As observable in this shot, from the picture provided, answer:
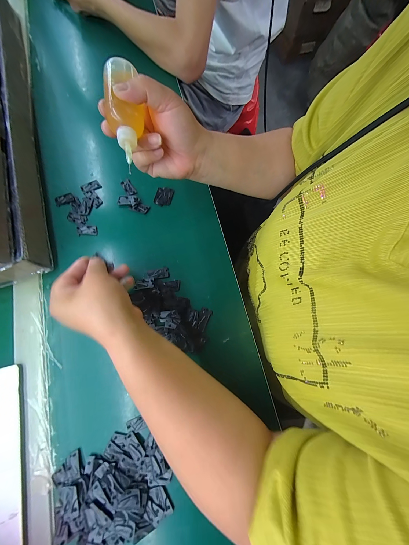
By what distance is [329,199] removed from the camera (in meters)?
0.196

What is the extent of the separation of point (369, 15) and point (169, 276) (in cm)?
146.2

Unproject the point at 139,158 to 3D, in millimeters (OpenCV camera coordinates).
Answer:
(-79, -138, 249)

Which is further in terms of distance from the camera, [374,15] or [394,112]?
[374,15]

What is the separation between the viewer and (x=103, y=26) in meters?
0.470

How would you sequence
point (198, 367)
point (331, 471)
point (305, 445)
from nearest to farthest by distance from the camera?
point (331, 471)
point (305, 445)
point (198, 367)

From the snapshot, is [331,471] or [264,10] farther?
[264,10]

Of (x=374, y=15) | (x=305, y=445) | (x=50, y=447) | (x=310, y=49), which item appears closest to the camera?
(x=305, y=445)

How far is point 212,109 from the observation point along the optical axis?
2.114 ft

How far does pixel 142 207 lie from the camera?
354mm

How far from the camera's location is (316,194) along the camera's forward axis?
0.662 feet

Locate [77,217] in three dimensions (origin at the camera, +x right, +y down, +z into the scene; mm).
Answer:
(-218, -94, 349)

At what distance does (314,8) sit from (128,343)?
1.847m

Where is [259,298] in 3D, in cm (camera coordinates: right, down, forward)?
(7.0, 3.4, 26.1)

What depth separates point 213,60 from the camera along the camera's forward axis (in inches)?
21.91

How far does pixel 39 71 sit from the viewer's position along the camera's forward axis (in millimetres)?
433

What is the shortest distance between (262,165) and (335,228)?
16.0cm

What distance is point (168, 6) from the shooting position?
92.3cm

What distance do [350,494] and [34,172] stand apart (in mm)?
545

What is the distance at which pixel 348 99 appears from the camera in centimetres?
18.8

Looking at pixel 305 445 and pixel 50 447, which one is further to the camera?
pixel 50 447

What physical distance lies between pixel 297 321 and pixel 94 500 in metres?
0.316
